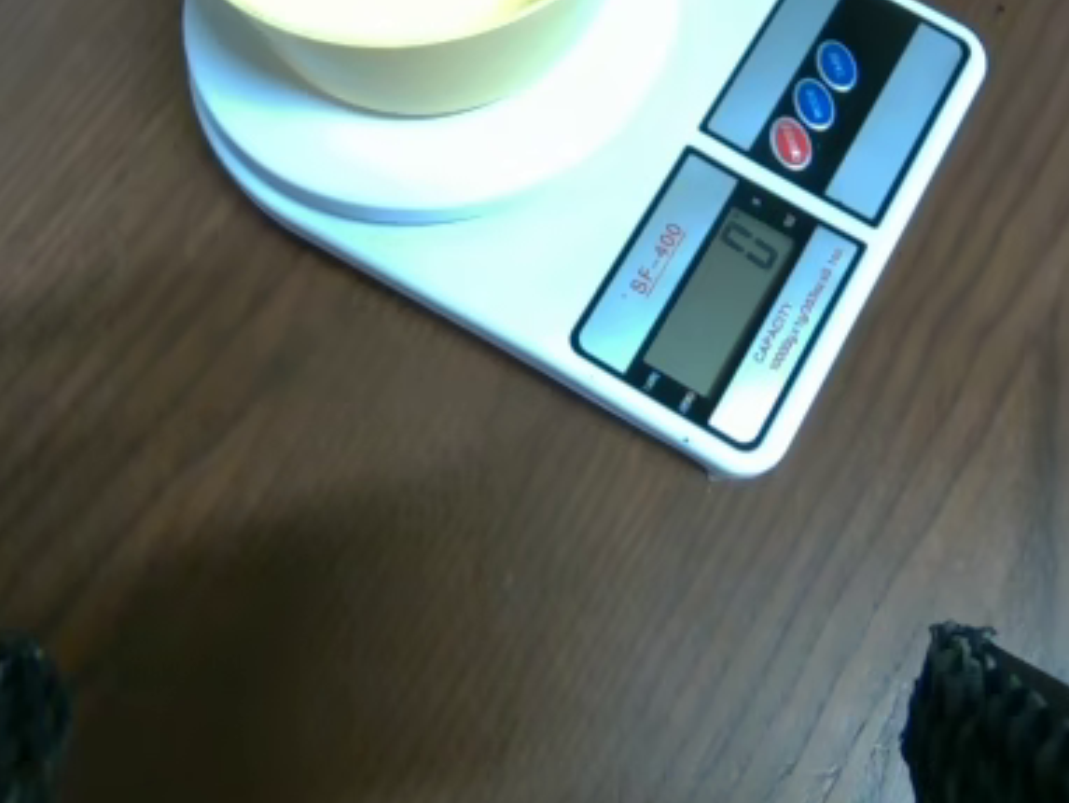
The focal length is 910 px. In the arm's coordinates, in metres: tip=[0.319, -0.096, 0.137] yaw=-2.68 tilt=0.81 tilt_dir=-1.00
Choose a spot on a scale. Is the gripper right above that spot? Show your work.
Scale: pixel (645, 219)
Spot straight below the gripper: (549, 698)
Error right in the image ≈ 0.028 m
Error up in the image ≈ 0.122 m
Image right, in the arm's axes = (cos(yaw), sin(yaw)) = (cos(-2.68), sin(-2.68)) = (-0.895, -0.445)
Image up, in the arm's axes = (-sin(yaw), cos(yaw)) = (0.445, -0.895)
Move = error right × image right + error up × image up = 0.028 × (-0.895, -0.445) + 0.122 × (0.445, -0.895) = (0.029, -0.122) m
New position = tip + move = (0.319, -0.096) + (0.029, -0.122) = (0.348, -0.218) m
Length of the move = √(0.029² + (-0.122)²) = 0.125 m
Lined up (within 0.02 m)? 0.125 ≥ 0.02, so no
